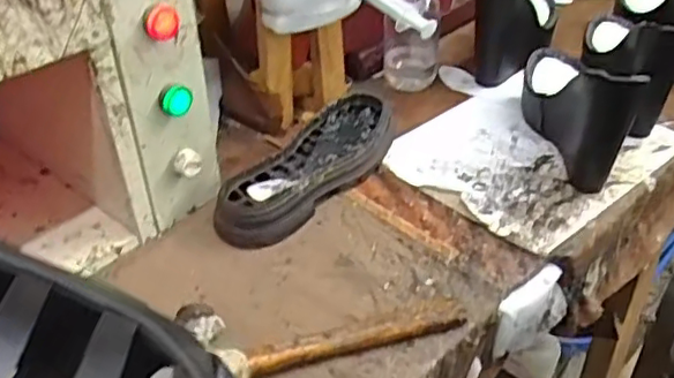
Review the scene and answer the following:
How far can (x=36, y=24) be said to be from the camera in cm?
51.6

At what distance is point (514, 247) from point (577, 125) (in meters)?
0.203

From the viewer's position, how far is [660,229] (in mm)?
792

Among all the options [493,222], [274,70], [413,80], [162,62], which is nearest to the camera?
[162,62]

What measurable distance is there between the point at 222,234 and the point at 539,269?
1.011 feet

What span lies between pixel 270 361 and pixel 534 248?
272 millimetres

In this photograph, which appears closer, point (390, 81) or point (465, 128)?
point (465, 128)

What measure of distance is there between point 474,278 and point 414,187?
135 millimetres

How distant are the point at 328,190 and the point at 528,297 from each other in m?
0.229

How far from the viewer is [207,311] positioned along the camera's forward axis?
22.69 inches

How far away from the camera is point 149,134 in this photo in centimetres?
64.3

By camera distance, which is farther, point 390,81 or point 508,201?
point 390,81

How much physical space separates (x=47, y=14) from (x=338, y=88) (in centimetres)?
37.4

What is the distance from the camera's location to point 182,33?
0.616 m

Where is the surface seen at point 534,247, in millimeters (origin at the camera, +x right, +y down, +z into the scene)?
(186, 55, 654)

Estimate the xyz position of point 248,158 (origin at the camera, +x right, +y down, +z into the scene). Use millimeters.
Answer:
(-100, -35, 786)

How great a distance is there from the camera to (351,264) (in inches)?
25.88

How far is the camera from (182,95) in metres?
0.629

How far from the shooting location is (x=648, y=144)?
2.537 ft

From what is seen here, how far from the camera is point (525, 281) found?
0.640 m

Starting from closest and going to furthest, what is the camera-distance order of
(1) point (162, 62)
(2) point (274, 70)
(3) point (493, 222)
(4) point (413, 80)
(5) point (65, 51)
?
(5) point (65, 51) → (1) point (162, 62) → (3) point (493, 222) → (2) point (274, 70) → (4) point (413, 80)

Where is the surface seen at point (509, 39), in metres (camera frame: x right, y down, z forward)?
(0.222, -0.192, 0.894)

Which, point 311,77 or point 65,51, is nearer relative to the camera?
point 65,51
